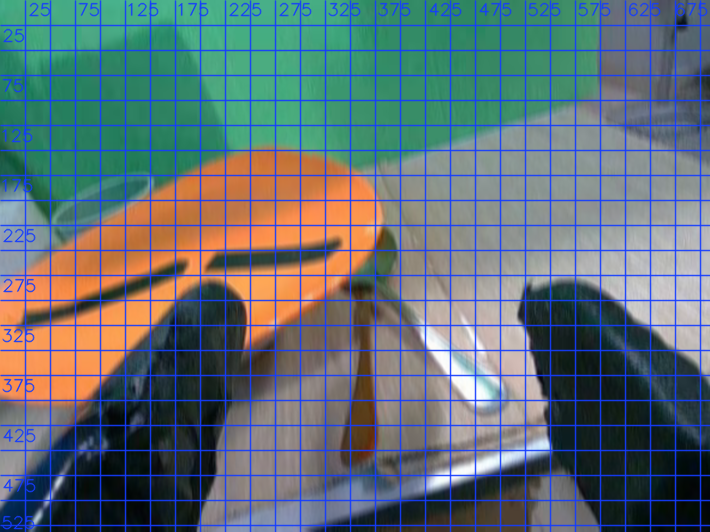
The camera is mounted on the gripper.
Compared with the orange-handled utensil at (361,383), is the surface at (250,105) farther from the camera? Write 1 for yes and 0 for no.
1
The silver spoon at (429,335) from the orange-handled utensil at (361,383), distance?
4.8 cm.
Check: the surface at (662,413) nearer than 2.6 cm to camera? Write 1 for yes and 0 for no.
0
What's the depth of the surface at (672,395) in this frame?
6.4 cm.
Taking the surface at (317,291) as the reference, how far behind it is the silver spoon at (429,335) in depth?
8.2 cm.
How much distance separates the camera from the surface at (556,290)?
9.3 cm.
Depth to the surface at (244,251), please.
27.3 cm.
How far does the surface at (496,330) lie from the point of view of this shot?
27.5 cm.
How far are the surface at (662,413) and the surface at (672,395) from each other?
0.3 cm.
